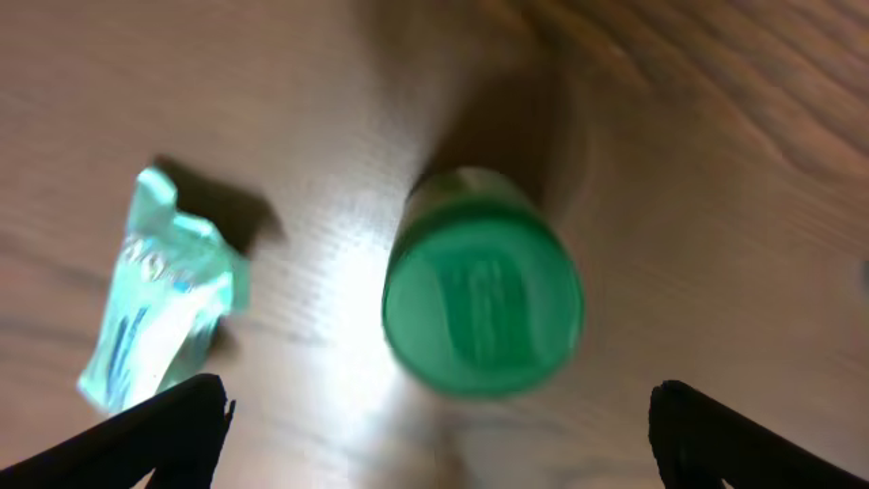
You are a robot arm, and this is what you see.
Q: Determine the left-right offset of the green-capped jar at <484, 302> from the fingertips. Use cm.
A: Right: 1.5 cm.
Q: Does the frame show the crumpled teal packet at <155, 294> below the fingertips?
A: No.
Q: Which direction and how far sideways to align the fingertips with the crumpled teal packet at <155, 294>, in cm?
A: Left: 12.0 cm.
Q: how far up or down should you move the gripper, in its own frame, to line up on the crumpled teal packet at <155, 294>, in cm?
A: Down: 2.8 cm.
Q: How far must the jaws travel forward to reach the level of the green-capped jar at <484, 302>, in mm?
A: 49 mm.
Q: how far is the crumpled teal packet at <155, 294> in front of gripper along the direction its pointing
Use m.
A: 0.087 m.
